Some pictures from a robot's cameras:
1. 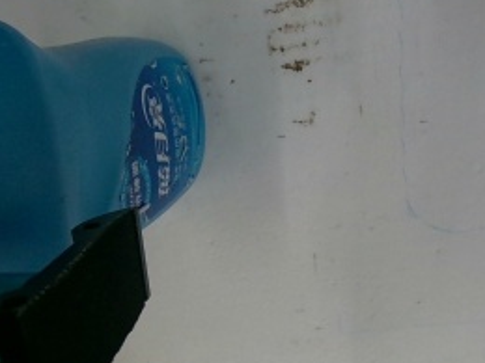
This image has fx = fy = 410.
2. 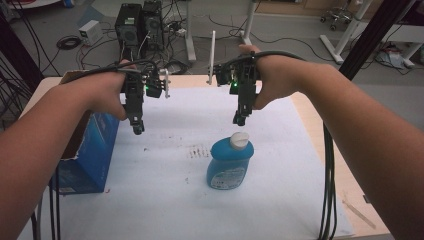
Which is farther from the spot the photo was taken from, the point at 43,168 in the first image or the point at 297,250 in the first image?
The point at 297,250 in the first image
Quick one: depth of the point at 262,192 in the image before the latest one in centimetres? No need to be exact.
Around 27 centimeters
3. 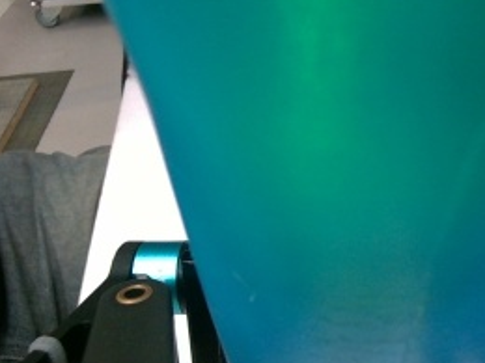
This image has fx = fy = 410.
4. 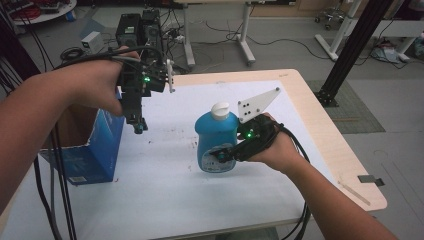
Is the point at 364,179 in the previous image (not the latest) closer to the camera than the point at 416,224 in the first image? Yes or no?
Yes
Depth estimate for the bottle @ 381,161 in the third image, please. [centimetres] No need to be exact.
Around 4 centimeters
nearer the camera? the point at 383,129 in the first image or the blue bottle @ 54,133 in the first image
The blue bottle @ 54,133 in the first image
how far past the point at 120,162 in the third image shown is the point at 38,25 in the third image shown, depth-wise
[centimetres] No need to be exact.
Around 191 centimeters
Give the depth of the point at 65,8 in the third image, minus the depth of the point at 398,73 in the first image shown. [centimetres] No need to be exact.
209 centimeters
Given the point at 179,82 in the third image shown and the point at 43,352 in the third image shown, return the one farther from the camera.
The point at 43,352 in the third image shown
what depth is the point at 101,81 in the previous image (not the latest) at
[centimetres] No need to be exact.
Around 178 centimeters
